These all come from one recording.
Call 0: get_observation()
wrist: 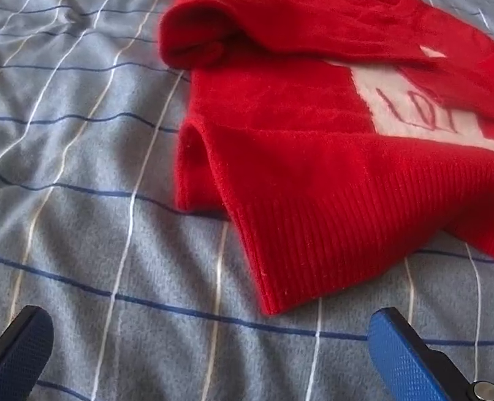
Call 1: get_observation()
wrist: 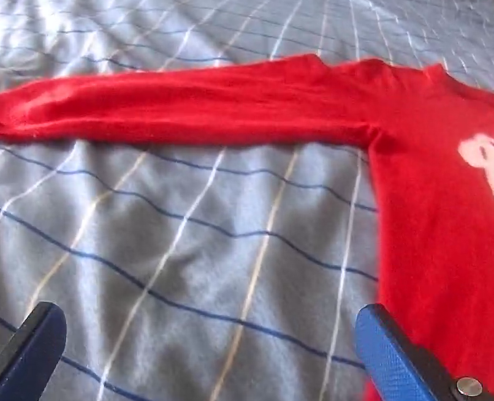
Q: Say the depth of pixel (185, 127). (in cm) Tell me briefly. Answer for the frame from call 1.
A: Pixel (185, 127) sits about 25.4 centimeters away.
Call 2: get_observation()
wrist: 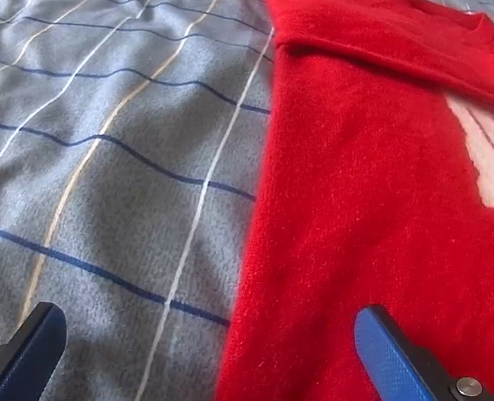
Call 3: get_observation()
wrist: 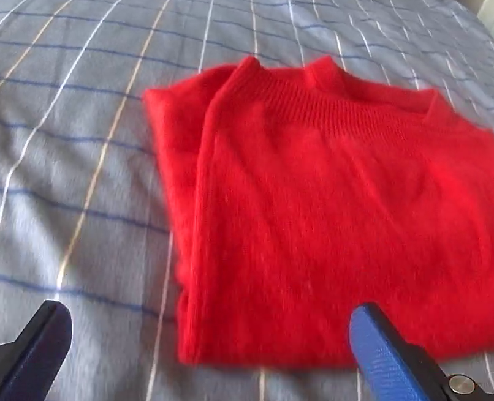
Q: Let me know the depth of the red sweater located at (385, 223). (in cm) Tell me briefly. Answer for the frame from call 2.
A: The red sweater located at (385, 223) sits about 14.7 centimeters away.
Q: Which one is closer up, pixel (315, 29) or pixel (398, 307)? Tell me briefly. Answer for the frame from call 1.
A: Pixel (398, 307) is the nearer one.
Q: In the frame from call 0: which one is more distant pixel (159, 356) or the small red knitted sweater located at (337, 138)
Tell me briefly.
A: The more distant is the small red knitted sweater located at (337, 138).
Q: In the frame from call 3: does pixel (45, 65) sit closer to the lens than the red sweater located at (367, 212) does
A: no
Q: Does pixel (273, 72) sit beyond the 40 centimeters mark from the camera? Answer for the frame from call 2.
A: no
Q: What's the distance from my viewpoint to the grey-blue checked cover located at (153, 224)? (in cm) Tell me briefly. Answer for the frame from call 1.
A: Roughly 19.9 centimeters.
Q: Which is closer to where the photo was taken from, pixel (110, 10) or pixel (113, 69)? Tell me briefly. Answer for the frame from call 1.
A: The closer one is pixel (113, 69).
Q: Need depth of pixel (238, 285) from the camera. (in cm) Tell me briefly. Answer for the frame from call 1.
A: Maybe 18.0 centimeters.
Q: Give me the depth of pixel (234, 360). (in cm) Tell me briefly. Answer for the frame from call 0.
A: Around 14.8 centimeters.
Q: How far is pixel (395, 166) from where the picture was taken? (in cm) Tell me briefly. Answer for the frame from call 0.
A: Its depth is about 17.9 centimeters.
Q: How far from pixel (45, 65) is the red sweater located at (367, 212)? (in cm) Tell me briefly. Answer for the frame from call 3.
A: ~25.1 centimeters
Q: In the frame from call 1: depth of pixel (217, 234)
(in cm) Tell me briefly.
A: Around 20.3 centimeters.
